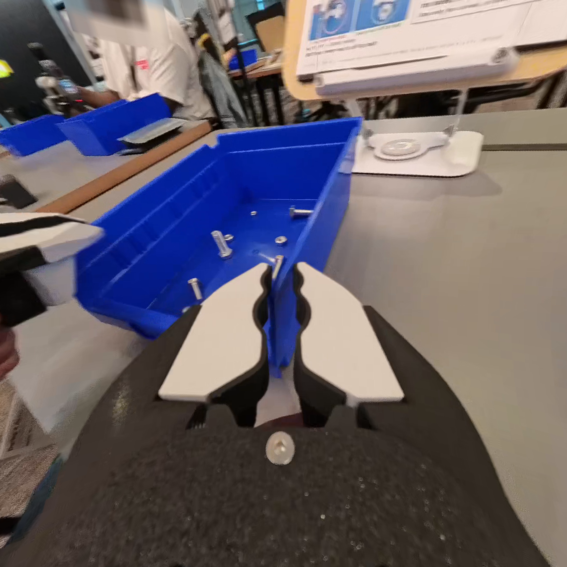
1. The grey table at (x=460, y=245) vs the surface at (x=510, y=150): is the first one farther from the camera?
No.
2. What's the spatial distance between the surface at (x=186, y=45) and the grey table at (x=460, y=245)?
1.375 meters.
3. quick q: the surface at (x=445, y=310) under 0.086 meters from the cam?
No.
